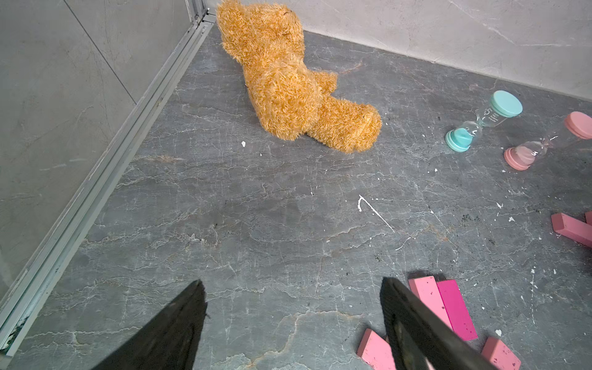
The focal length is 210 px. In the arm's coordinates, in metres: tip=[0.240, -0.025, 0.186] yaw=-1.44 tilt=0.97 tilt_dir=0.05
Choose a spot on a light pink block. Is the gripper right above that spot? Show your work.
Light pink block: at (422, 285)
Going straight down, the gripper lands at: (279, 296)
Error right in the image: about 0.179 m
Error up in the image: about 0.010 m
Image right, in the arm's axes = (cos(yaw), sin(yaw)) = (cos(-1.44), sin(-1.44)) = (0.130, -0.991)
Image up, in the arm's axes = (-sin(yaw), cos(yaw)) = (0.991, 0.130)
Move = error right * image right + error up * image up = 0.179 * (0.130, -0.991) + 0.010 * (0.991, 0.130) = (0.033, -0.176) m
New position = tip + move = (0.240, -0.025) + (0.033, -0.176) = (0.273, -0.201) m
Distance to move = sqrt(0.033^2 + (-0.176)^2) = 0.179 m
Lined up (within 0.02 m)? 0.179 >= 0.02, so no
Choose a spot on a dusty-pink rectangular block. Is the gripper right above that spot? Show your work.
Dusty-pink rectangular block: at (375, 352)
Going straight down, the gripper lands at: (279, 296)
Error right in the image: about 0.106 m
Error up in the image: about -0.051 m
Image right, in the arm's axes = (cos(yaw), sin(yaw)) = (cos(-1.44), sin(-1.44)) = (0.130, -0.991)
Image up, in the arm's axes = (-sin(yaw), cos(yaw)) = (0.991, 0.130)
Move = error right * image right + error up * image up = 0.106 * (0.130, -0.991) + (-0.051) * (0.991, 0.130) = (-0.037, -0.112) m
New position = tip + move = (0.240, -0.025) + (-0.037, -0.112) = (0.203, -0.137) m
Distance to move = sqrt((-0.037)^2 + (-0.112)^2) = 0.118 m
Lined up (within 0.02 m)? 0.118 >= 0.02, so no
